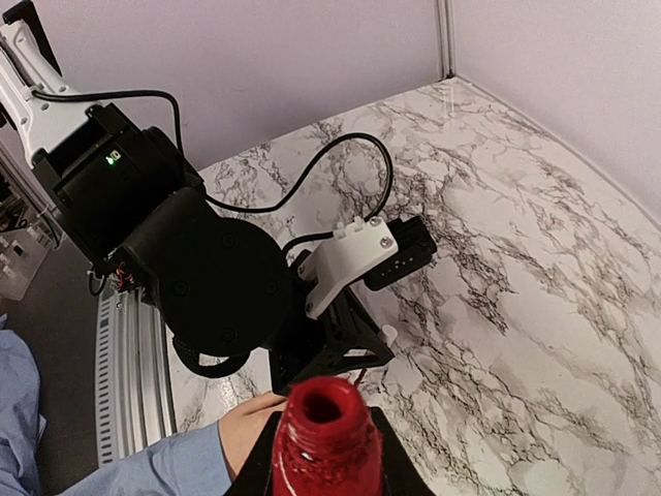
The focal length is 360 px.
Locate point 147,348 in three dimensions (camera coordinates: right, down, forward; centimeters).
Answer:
(-24.1, 14.3, 43.8)

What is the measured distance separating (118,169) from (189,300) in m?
0.102

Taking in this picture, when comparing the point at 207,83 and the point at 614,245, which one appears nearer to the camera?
the point at 614,245

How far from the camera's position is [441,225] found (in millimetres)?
464

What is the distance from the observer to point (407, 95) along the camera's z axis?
718 millimetres

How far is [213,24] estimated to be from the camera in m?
0.567

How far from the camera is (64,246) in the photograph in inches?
26.03

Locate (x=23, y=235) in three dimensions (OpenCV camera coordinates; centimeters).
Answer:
(-68.8, -2.3, 62.2)

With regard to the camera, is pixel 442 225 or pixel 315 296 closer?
pixel 315 296

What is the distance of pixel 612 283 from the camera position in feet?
1.110

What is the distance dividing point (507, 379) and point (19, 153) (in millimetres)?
934

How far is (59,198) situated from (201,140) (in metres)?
0.601

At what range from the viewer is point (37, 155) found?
6.51 inches

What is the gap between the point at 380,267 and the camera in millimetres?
225

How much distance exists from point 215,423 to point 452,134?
1.899 feet

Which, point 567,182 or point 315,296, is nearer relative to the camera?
point 315,296

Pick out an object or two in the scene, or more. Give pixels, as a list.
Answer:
- open dark red polish bottle (325, 439)

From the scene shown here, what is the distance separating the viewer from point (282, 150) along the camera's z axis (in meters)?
0.671
